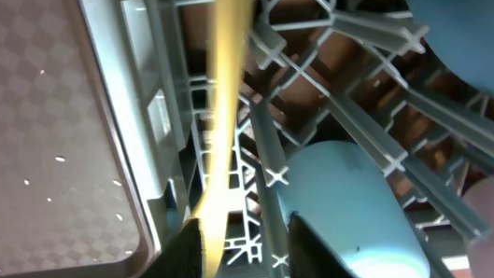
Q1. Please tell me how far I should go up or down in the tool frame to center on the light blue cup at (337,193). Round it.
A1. down by 3cm

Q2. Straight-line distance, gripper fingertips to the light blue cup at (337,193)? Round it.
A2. 9cm

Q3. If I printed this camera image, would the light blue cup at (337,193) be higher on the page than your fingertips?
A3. yes

